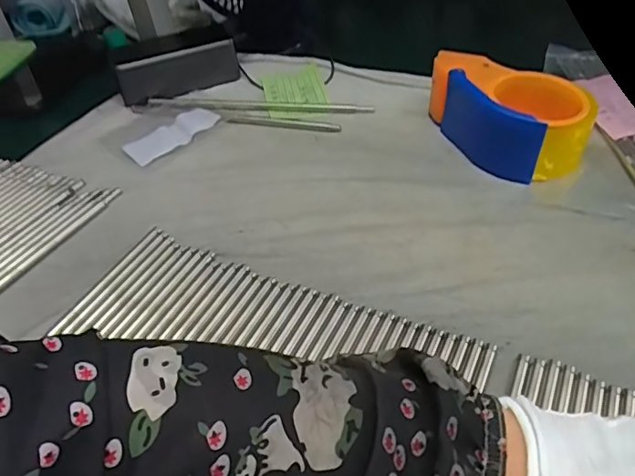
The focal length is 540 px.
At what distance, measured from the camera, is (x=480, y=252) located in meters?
0.385

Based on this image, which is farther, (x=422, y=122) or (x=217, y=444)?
(x=422, y=122)

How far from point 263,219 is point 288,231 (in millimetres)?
25

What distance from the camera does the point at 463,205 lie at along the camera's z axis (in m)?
0.423

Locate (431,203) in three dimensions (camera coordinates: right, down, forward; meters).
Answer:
(0.091, -0.027, 0.431)

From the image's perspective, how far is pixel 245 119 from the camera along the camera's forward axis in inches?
21.25

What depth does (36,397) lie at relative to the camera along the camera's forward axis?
169mm

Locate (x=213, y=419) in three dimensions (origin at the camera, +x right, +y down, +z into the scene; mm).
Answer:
(-37, 64, 188)

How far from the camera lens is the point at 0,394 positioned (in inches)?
6.42

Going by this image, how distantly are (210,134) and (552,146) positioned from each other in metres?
0.307

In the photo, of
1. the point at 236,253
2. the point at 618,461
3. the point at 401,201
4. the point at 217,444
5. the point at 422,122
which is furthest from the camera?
the point at 422,122

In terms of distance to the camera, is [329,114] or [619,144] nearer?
[619,144]

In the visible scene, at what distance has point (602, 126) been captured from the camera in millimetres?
469

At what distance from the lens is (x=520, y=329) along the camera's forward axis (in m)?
0.337

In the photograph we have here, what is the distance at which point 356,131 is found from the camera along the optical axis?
51.8 cm

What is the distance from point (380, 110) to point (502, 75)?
0.127m

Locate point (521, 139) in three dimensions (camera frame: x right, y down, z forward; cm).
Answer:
(15.7, -7.6, 41.5)

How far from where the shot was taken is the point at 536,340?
33.0cm

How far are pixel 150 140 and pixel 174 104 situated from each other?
7.9 centimetres

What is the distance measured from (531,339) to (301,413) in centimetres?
19.0

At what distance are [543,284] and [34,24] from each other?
791mm

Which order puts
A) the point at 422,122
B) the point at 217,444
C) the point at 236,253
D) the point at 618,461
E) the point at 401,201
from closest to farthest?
the point at 217,444 < the point at 618,461 < the point at 236,253 < the point at 401,201 < the point at 422,122

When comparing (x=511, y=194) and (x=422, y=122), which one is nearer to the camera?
(x=511, y=194)
